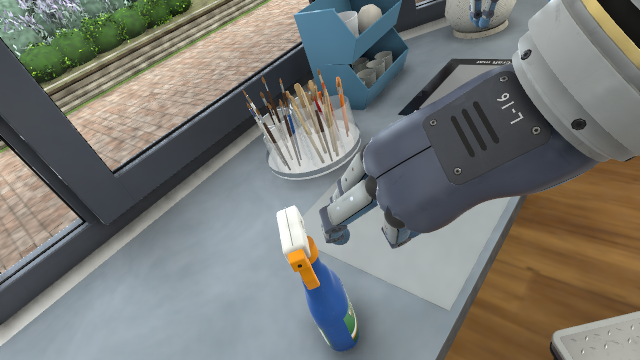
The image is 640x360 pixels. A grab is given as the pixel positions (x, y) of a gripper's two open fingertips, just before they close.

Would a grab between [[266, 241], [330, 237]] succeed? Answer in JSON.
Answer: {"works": true}

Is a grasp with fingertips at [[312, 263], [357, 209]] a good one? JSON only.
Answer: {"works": false, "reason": "finger_hits_object"}

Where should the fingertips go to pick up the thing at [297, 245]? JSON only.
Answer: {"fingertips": [[279, 255], [319, 240]]}

